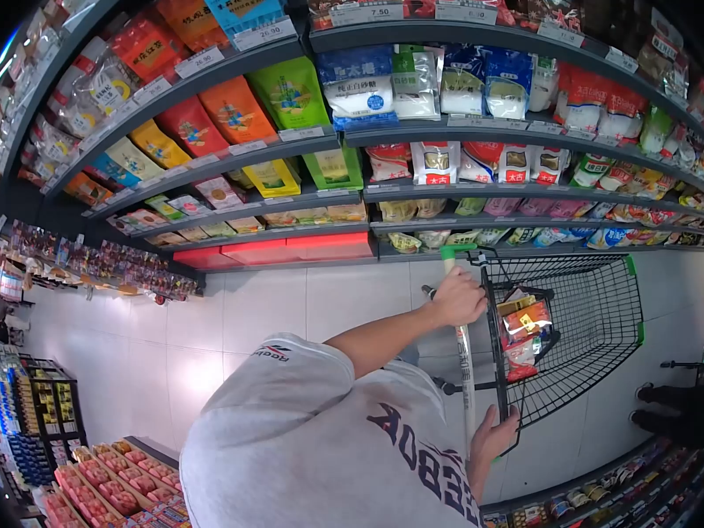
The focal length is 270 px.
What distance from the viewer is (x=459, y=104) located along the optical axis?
497 mm

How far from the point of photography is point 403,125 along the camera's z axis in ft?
1.817

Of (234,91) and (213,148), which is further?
(213,148)

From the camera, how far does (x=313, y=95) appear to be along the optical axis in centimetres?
48.5

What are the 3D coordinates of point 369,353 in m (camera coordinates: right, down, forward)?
(0.027, 0.139, 0.404)

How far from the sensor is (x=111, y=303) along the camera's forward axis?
1.845 m

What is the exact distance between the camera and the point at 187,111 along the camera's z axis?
46.8 centimetres

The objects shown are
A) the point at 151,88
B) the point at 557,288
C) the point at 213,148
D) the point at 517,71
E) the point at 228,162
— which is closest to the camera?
the point at 151,88

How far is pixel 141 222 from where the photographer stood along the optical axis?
933 millimetres

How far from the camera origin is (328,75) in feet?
1.553

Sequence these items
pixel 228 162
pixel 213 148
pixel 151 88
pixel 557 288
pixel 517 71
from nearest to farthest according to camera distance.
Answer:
pixel 151 88
pixel 517 71
pixel 213 148
pixel 228 162
pixel 557 288

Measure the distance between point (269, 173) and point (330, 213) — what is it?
0.344 m

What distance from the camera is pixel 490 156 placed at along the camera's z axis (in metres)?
0.727

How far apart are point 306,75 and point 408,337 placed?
533mm

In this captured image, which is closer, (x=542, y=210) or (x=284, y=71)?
(x=284, y=71)

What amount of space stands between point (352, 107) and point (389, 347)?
481 mm

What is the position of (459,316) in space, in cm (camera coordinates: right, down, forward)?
(20.7, 10.0, 48.9)

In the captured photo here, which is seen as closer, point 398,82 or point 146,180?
point 398,82

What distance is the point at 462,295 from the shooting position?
498 millimetres

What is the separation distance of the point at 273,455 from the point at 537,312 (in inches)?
40.13

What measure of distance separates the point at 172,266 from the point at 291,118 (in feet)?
4.222

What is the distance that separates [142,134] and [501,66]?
0.876m

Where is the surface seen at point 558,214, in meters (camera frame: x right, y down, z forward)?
(0.922, -0.235, 0.939)
